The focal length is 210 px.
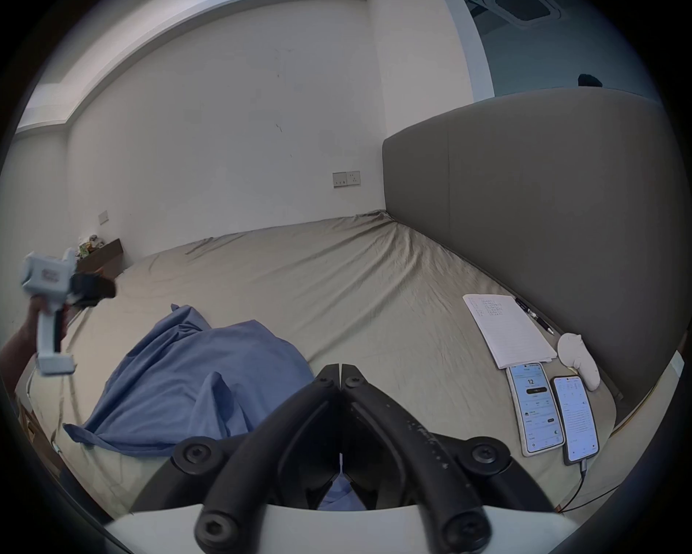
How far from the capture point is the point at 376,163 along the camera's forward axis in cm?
123.1

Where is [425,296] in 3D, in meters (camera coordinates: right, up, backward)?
(0.191, -0.046, -0.471)

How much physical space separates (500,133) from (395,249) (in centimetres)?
52.7

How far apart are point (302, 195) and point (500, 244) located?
3.807 ft

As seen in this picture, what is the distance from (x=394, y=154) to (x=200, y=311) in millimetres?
1135

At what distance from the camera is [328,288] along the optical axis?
0.55 meters

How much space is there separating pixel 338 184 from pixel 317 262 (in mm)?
792

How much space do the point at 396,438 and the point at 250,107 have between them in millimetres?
1560

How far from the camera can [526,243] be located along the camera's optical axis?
1.154 feet

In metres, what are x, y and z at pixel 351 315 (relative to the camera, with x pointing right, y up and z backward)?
(0.011, -0.082, -0.438)

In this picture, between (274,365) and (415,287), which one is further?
(415,287)

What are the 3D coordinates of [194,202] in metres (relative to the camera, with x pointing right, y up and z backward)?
(-1.058, 0.516, -1.134)

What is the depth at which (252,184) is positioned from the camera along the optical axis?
1.17 m

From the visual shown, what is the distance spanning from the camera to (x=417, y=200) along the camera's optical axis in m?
0.85

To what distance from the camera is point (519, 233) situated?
36.6cm

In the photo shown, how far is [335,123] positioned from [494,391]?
1449mm

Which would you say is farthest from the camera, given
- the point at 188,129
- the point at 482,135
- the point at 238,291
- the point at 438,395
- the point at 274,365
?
the point at 188,129

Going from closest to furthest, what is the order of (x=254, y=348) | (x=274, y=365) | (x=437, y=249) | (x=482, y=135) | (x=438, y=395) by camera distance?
(x=438, y=395), (x=274, y=365), (x=254, y=348), (x=482, y=135), (x=437, y=249)

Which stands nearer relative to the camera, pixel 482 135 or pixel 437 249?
pixel 482 135

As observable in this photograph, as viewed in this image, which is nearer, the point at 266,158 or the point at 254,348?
the point at 254,348

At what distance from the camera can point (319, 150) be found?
1.15 meters

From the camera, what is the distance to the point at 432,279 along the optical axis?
1.761 feet

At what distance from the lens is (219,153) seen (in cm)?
103.1
